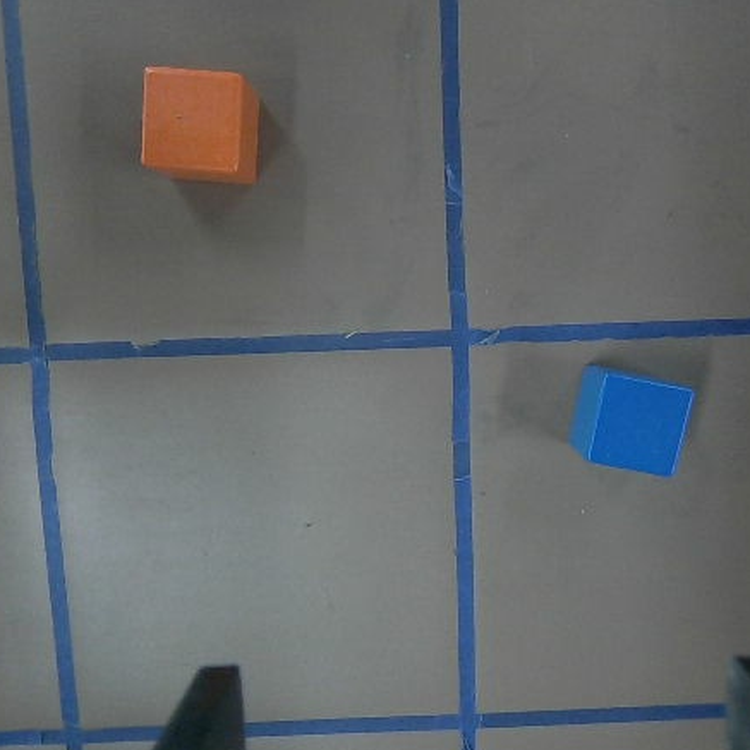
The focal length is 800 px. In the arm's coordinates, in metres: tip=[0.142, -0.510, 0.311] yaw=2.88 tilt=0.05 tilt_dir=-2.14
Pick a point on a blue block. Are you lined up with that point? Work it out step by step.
Blue block: at (632, 417)
Where the gripper would land: (434, 456)
Error right in the image ≈ 0.103 m
Error up in the image ≈ 0.025 m
Image right, in the arm's axes = (cos(yaw), sin(yaw)) = (cos(2.88), sin(2.88)) = (-0.966, 0.259)
Image up, in the arm's axes = (-sin(yaw), cos(yaw)) = (-0.259, -0.966)
Move = error right · image right + error up · image up = 0.103 · (-0.966, 0.259) + 0.025 · (-0.259, -0.966) = (-0.106, 0.003) m
Goal = tip + move = (0.142, -0.510) + (-0.106, 0.003) = (0.036, -0.507) m
Distance to move = √((-0.106)² + 0.003²) = 0.106 m
Lined up (within 0.02 m)? 0.106 ≥ 0.02, so no
